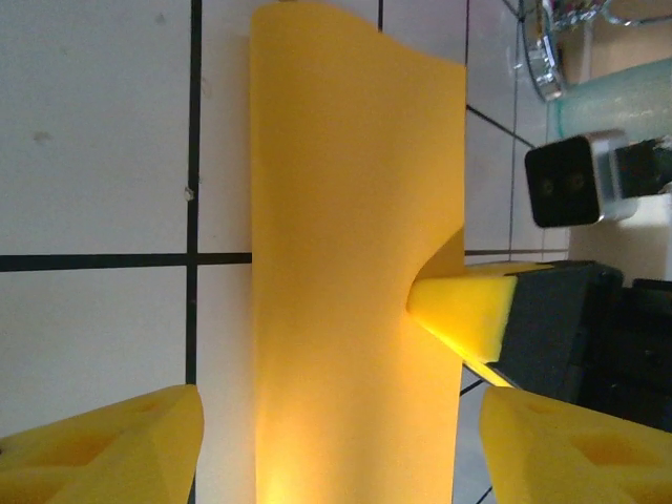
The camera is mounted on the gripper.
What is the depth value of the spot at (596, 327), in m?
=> 0.169 meters
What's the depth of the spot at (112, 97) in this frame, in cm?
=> 11.4 centimeters
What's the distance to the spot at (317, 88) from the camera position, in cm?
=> 14.6 centimeters
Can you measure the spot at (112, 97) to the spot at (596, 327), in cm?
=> 19.2 centimeters
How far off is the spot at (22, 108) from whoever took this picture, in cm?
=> 9.9 centimeters
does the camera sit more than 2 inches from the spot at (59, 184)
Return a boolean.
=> True
